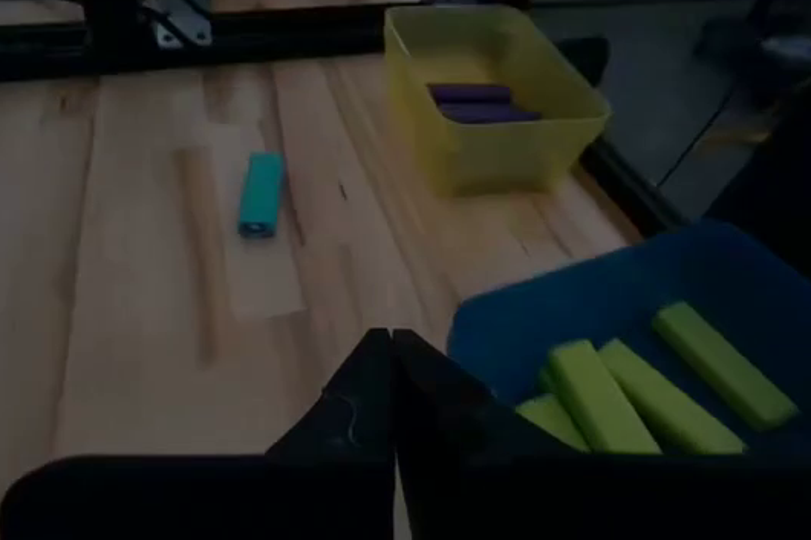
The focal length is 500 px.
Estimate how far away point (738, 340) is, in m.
0.28
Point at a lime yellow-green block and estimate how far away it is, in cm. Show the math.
Location: (741, 384)
Endpoints: (708, 382), (738, 352)
Span in the image = √((738 - 708)² + (382 - 352)²) = 42 px
Real span ≈ 2.3 cm
Distance from the camera = focal length × real span / span in the image = 500 × 2.3 / 42 = 27.4 cm
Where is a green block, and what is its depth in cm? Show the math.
Location: (588, 389)
Endpoints: (574, 422), (620, 391)
Span in the image = √((620 - 574)² + (422 - 391)²) = 55 px
Real span ≈ 2.7 cm
Distance from the camera = focal length × real span / span in the image = 500 × 2.7 / 55 = 24.5 cm
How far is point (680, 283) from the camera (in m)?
0.29
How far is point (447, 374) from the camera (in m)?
0.08
